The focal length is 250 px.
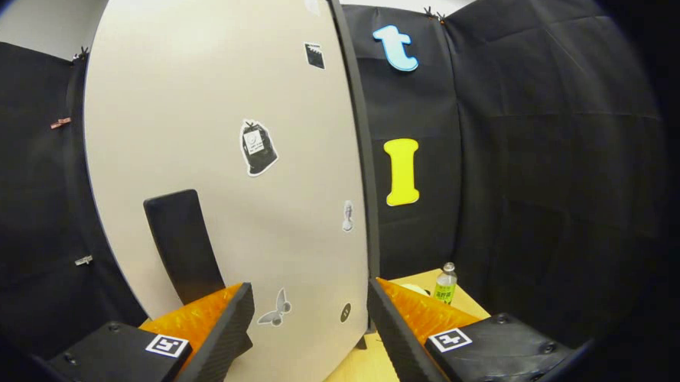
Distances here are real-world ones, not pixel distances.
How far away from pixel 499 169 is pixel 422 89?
49.9cm

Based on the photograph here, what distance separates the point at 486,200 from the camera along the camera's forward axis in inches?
38.28

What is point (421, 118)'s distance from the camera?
3.157 ft

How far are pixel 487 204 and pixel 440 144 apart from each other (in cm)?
36.7

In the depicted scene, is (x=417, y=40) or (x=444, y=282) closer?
(x=444, y=282)

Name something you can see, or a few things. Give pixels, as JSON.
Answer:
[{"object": "dark upright handle", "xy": [183, 246]}, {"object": "green label", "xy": [444, 296]}]

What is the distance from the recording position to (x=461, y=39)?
0.86m

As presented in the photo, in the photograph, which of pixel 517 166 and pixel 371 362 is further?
pixel 517 166

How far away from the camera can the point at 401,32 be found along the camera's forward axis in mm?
880

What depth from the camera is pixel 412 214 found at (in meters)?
1.03

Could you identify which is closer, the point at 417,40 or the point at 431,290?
the point at 431,290

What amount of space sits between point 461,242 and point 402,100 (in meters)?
0.79

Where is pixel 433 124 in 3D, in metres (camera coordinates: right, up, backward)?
(0.402, 0.312, -0.979)

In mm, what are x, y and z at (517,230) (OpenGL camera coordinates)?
(734, -192, -829)

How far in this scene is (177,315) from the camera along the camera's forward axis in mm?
92

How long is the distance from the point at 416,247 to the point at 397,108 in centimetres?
68.1

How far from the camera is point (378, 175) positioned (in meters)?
0.96

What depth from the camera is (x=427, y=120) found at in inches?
38.16
